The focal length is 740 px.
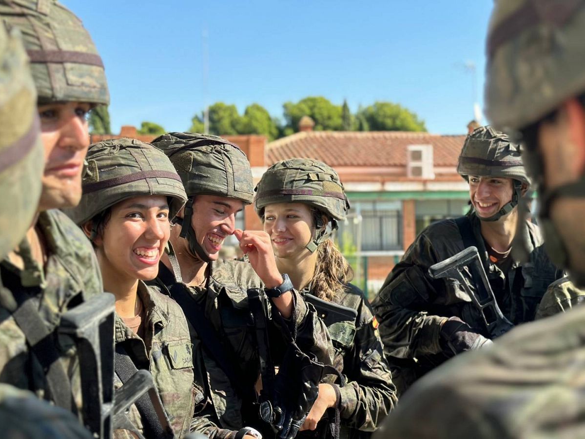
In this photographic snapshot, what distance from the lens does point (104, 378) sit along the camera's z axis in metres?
2.46

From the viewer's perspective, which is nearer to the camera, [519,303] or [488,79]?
[488,79]

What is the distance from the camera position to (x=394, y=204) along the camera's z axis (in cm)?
2789

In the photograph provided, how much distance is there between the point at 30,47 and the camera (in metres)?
2.33

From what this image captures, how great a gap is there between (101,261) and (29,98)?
7.33 feet

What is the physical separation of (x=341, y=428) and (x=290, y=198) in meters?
1.62

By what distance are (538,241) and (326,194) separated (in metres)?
1.96

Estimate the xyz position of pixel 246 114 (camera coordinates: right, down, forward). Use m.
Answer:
(-3.73, -8.57, 60.62)

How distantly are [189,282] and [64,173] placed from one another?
2550 mm

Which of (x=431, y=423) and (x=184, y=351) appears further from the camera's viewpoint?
(x=184, y=351)

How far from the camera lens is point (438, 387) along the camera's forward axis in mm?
1398

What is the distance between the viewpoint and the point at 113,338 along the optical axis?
2493 mm

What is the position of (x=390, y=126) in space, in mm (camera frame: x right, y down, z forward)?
(8393, -8015, 63009)

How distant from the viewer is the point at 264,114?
2391 inches

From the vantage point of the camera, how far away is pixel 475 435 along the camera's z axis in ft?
4.32

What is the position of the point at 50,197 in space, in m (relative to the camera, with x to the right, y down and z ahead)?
(-0.76, -0.07, 2.35)

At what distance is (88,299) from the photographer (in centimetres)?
243

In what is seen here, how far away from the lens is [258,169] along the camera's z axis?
2526cm

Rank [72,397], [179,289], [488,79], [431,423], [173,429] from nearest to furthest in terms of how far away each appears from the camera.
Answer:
1. [431,423]
2. [488,79]
3. [72,397]
4. [173,429]
5. [179,289]

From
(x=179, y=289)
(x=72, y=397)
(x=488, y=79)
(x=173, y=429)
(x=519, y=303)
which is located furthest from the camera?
(x=519, y=303)

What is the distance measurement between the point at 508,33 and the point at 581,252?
0.53 meters

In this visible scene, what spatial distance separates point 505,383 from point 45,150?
164 centimetres
